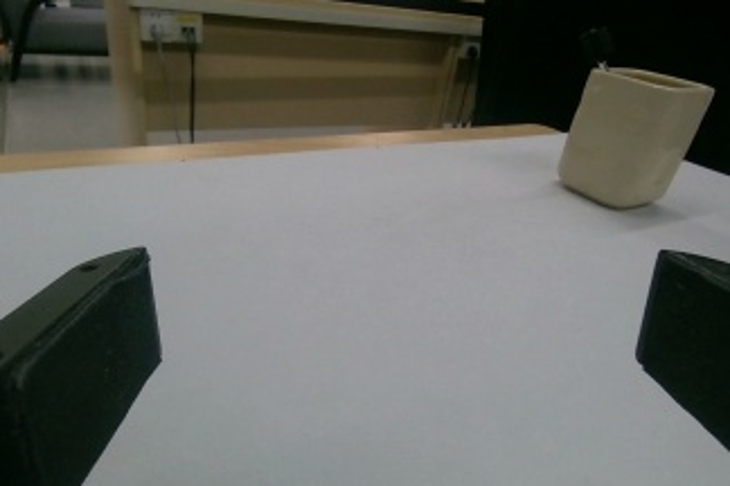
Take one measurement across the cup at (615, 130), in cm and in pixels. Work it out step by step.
True size ≈ 9.7 cm
Edges: (576, 116), (684, 156)
Apparent size = √((684 − 576)² + (156 − 116)²) = 115 px
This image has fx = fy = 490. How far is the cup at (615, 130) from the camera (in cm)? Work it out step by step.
Distance from the camera = focal length × true size / apparent size = 490 × 9.7 / 115 = 41.3 cm
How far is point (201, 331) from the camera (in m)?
0.23
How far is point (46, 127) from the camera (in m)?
2.35
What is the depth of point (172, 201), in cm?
34.6
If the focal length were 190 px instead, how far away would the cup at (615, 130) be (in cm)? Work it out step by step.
Distance from the camera = focal length × true size / apparent size = 190 × 9.7 / 115 = 16.0 cm
